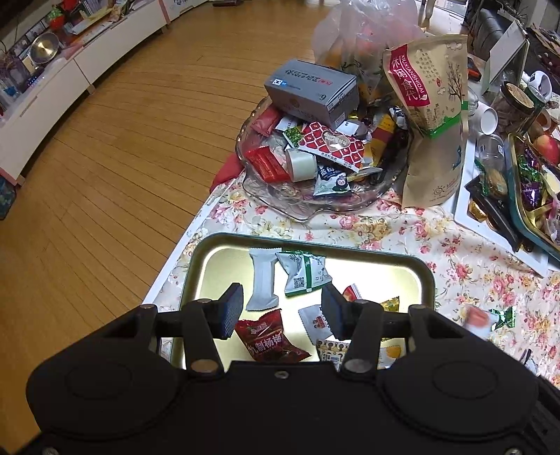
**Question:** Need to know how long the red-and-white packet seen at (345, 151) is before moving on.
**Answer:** about 88 mm

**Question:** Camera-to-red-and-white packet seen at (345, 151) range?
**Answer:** about 327 mm

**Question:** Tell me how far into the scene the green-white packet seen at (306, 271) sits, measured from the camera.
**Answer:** about 291 mm

